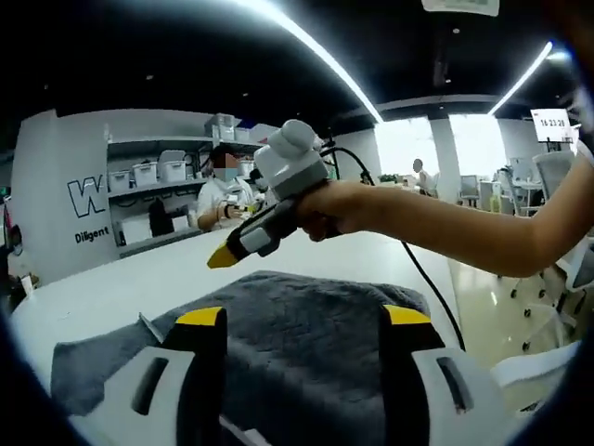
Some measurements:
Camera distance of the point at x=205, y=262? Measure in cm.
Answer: Approx. 52.4 centimeters.
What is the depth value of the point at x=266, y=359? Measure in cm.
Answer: Approx. 15.0 centimeters.
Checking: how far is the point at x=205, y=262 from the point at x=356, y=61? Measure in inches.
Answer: Approx. 141.6 inches.
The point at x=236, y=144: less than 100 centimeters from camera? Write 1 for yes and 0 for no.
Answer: 0
